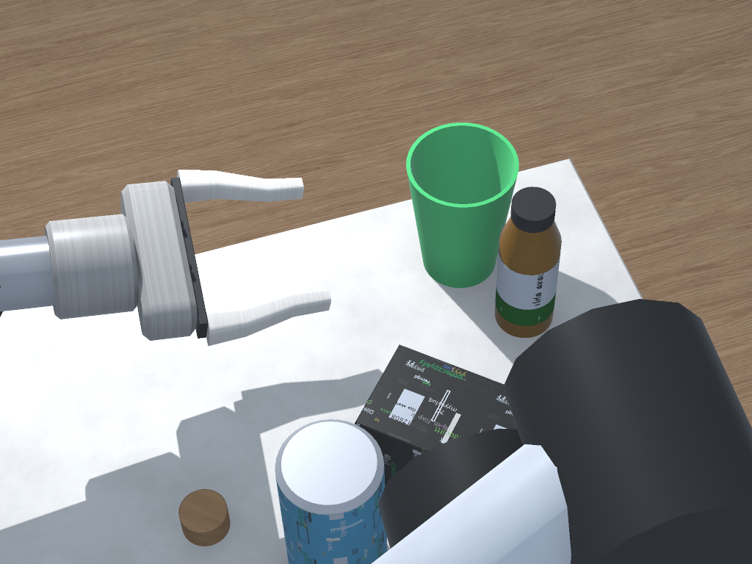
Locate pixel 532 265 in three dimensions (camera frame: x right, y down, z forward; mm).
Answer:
(108, -11, 1067)

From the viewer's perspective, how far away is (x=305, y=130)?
235.6 centimetres

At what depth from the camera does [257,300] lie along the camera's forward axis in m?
1.16

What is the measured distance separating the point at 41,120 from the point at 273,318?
1466 millimetres

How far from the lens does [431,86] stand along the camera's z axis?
2406 mm

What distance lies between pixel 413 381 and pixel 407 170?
16.1 cm

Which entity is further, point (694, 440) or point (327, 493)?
point (327, 493)

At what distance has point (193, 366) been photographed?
1.13 metres

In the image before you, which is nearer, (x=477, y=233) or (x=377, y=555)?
(x=377, y=555)

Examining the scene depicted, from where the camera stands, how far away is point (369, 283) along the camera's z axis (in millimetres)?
1170

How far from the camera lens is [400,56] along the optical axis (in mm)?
2446

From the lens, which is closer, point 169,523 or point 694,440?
point 694,440

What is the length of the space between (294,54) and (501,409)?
5.008 ft

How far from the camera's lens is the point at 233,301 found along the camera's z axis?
1.16 meters

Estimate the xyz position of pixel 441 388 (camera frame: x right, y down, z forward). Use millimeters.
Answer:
(43, 70, 1018)

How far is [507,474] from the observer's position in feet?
2.49

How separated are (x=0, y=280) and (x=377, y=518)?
279 mm
